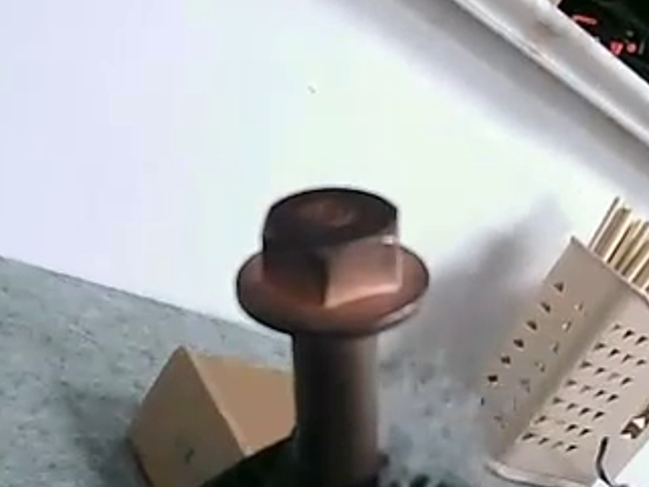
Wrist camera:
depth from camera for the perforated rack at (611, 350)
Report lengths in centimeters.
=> about 58.4cm
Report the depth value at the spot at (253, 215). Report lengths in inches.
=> about 21.8in
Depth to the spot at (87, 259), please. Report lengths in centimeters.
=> about 51.9cm
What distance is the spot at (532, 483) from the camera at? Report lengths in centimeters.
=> about 62.3cm
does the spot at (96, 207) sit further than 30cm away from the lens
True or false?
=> true
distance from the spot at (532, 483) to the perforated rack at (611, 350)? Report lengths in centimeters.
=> about 11.4cm
